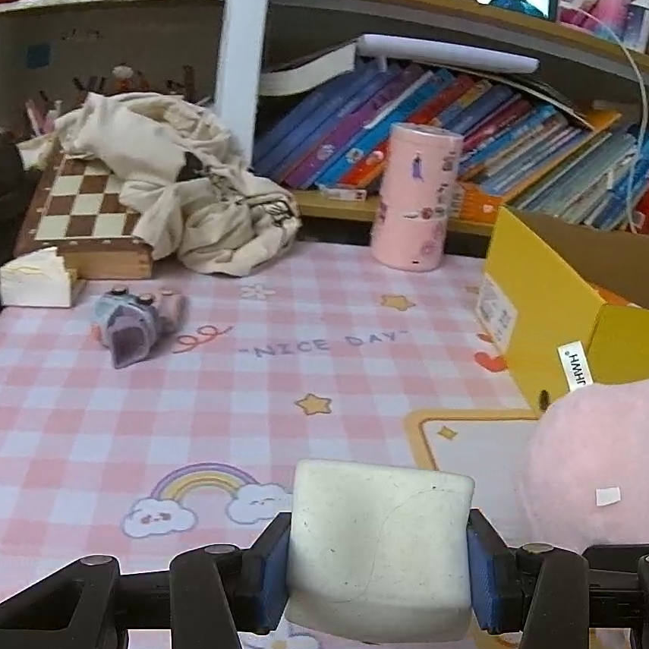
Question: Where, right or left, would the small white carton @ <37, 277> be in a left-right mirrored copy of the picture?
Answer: Right

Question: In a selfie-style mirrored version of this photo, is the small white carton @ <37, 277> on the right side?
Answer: Yes

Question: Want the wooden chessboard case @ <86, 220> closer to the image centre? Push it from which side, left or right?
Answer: Left

